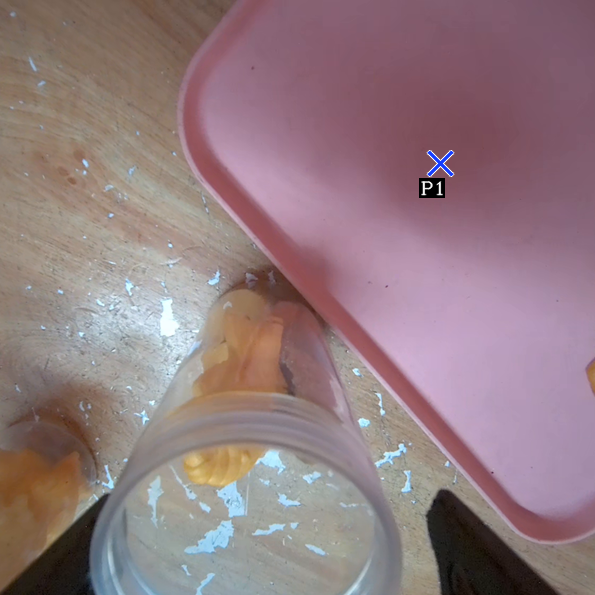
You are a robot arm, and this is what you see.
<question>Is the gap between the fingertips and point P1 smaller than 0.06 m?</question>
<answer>No.</answer>
